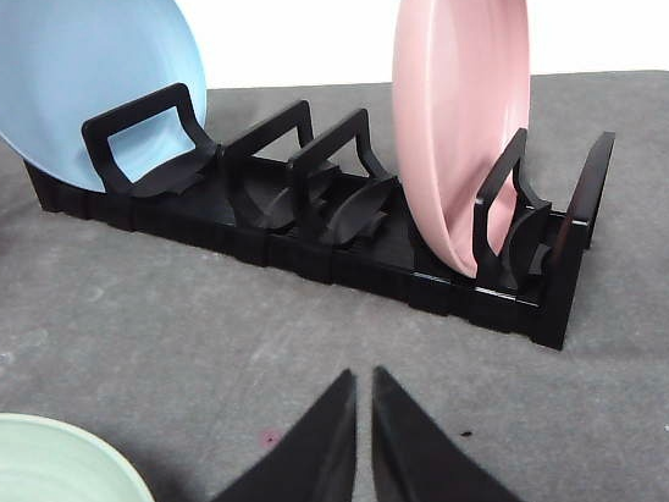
### How much further from the camera does the surface at (172, 81) appear to be than the surface at (504, 38)? (in cm) A rough figure will do.
12cm.

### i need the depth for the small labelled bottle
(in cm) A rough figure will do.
Small labelled bottle not visible.

### Is a blue plate in the frame? (Y/N)
Y.

### How much distance lies between the surface at (545, 5) and the surface at (81, 230), point to point? (in cm) A rough figure will do.
55cm.

### Tell me the distance from the viewpoint to the black dish rack located at (327, 232). (in cm) A rough figure will do.
35cm.

### Is a pink plate visible? (Y/N)
Y.

